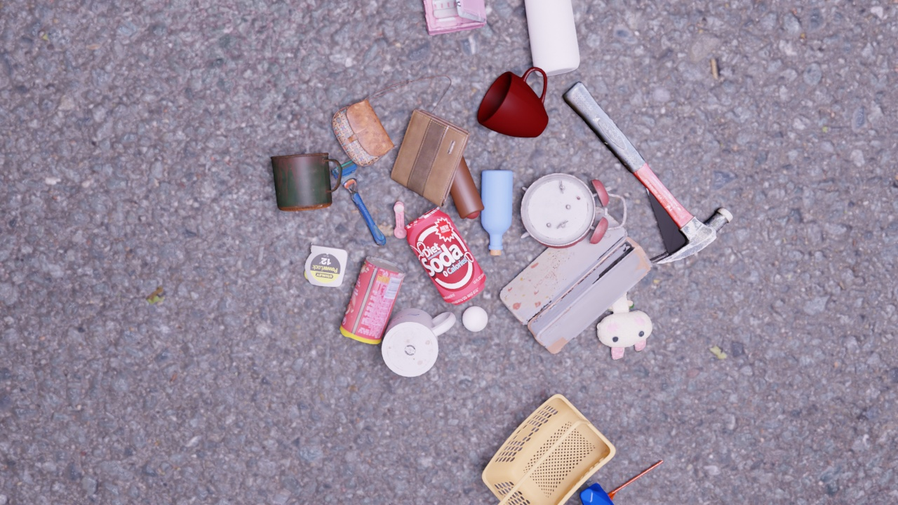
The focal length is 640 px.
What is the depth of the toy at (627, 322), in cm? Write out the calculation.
Edge pixels: (650, 318), (611, 357)
Real size ≈ 8.8 cm
Size in the image = √((650 - 611)² + (357 - 318)²) = 55 px
Depth = focal length · real size / size in the image = 640 · 8.8 / 55 = 102.4 cm
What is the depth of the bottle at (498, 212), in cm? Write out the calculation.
Edge pixels: (496, 170), (496, 255)
Real size ≈ 13.1 cm
Size in the image = 255 - 170 = 85 px
Depth = focal length · real size / size in the image = 640 · 13.1 / 85 = 98.6 cm
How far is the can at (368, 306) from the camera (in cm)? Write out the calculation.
Edge pixels: (386, 260), (357, 340)
Real size ≈ 13.2 cm
Size in the image = √((386 - 357)² + (340 - 260)²) = 85 px
Depth = focal length · real size / size in the image = 640 · 13.2 / 85 = 99.4 cm
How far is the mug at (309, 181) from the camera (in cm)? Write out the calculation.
Edge pixels: (274, 181), (340, 181)
Real size ≈ 9.9 cm
Size in the image = 340 - 274 = 66 px
Depth = focal length · real size / size in the image = 640 · 9.9 / 66 = 96.0 cm
